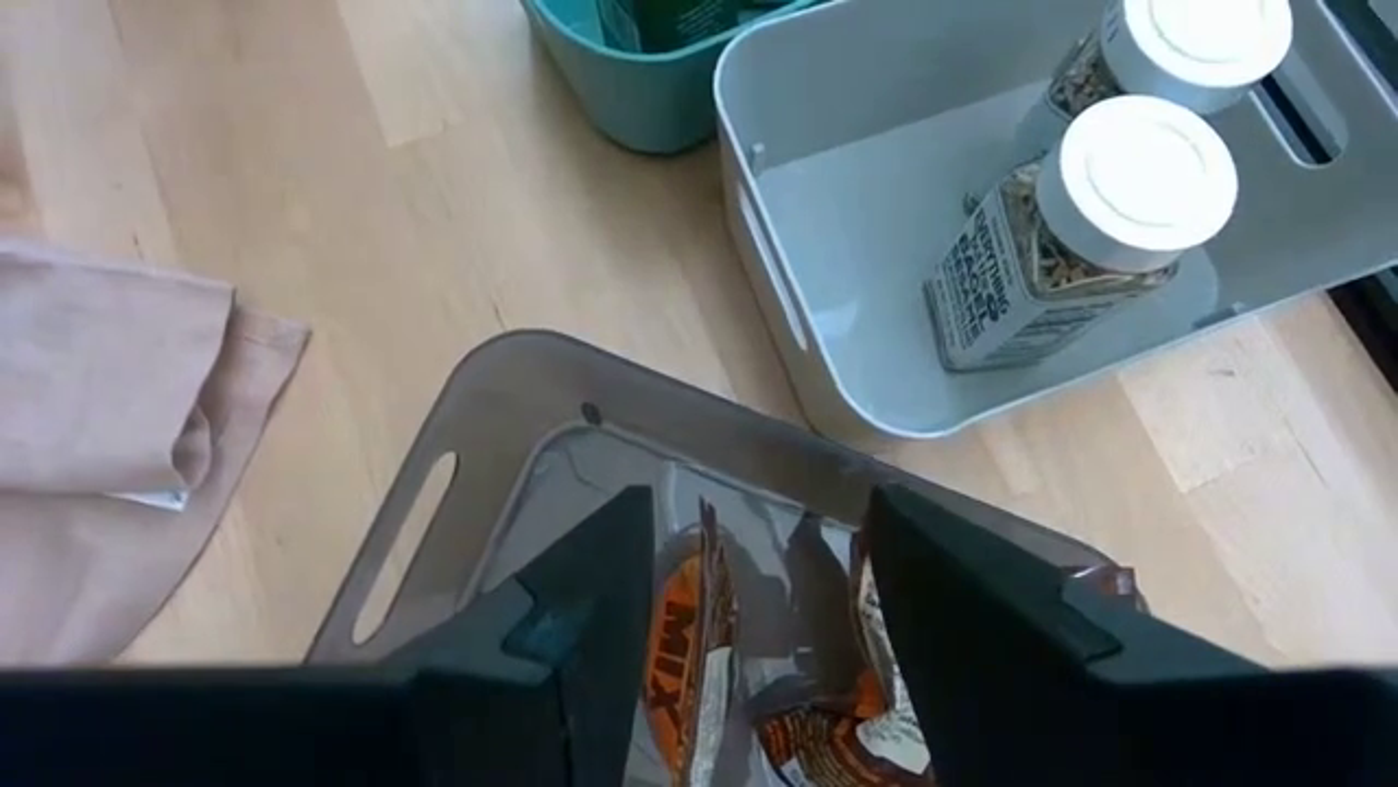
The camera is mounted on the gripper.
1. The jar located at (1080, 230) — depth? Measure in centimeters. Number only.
17.8
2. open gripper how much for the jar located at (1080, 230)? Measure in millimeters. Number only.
50
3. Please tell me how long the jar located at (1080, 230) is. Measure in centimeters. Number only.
11.0
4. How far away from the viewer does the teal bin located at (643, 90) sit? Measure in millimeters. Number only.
241
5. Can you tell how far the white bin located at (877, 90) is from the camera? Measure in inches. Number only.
10.8
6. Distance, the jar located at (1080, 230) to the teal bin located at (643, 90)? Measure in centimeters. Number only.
14.6
